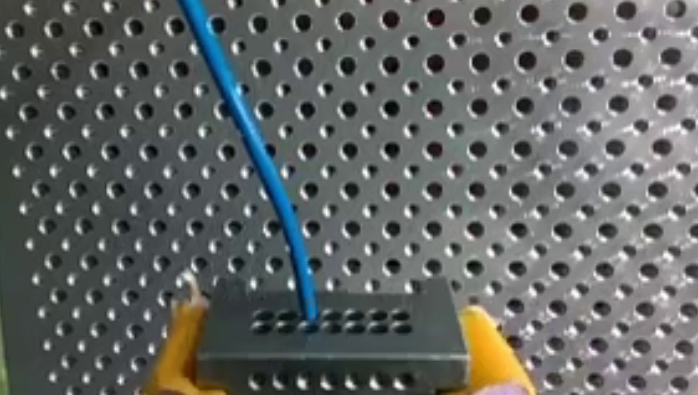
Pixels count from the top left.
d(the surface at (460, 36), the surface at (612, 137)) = 0.08 metres
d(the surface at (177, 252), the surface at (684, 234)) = 0.25 metres
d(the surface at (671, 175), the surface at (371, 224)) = 0.14 metres
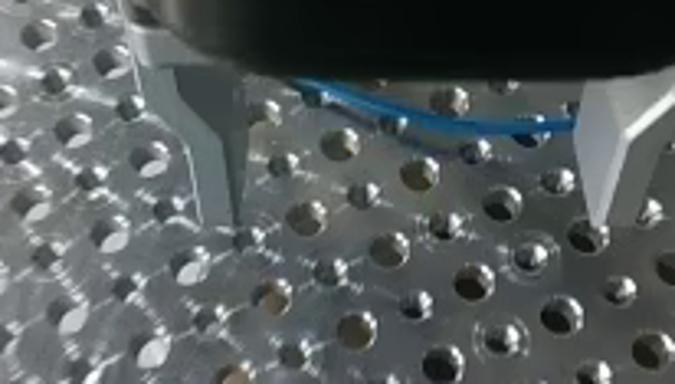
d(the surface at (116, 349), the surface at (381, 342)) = 0.06 metres
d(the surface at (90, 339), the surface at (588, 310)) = 0.11 metres
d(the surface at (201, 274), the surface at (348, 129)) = 0.05 metres
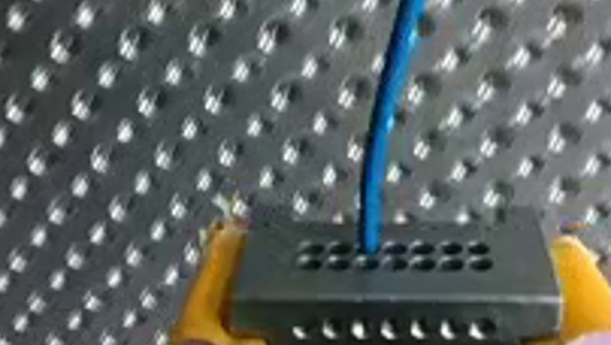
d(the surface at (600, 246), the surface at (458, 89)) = 0.08 metres
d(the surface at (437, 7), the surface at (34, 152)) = 0.13 metres
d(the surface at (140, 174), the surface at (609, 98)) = 0.14 metres
